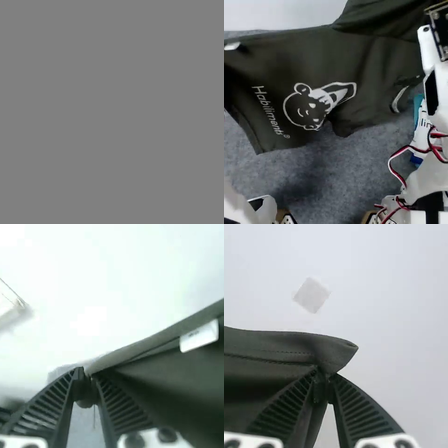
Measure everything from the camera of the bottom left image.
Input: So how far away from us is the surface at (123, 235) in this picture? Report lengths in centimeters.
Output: About 38.9 centimeters from the camera.
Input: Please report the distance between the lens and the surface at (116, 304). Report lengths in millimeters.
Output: Around 489 millimeters.
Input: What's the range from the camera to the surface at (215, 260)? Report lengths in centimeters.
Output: Roughly 44.9 centimeters from the viewpoint.
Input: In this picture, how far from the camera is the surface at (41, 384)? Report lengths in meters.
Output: Close to 0.676 meters.
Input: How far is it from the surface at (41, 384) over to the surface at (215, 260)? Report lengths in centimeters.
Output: Estimated: 58.2 centimeters.
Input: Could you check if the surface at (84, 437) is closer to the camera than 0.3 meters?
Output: no
